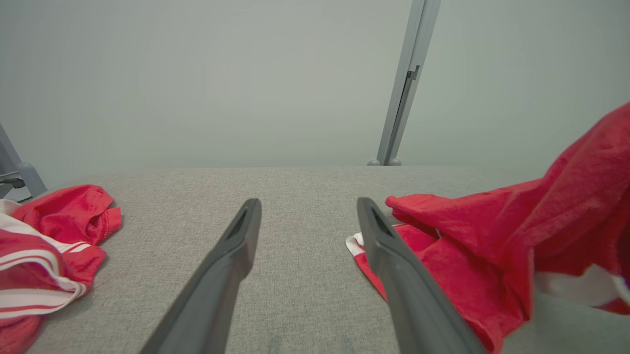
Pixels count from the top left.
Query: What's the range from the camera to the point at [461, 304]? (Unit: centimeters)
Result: 19.1 centimeters
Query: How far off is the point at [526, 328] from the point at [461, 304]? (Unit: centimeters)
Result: 5.2 centimeters
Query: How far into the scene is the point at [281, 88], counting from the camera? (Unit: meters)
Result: 0.581 meters
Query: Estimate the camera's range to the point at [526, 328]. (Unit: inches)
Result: 7.1 inches
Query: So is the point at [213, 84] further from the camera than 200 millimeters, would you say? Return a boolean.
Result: true
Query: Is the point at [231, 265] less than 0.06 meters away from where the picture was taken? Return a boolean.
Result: false
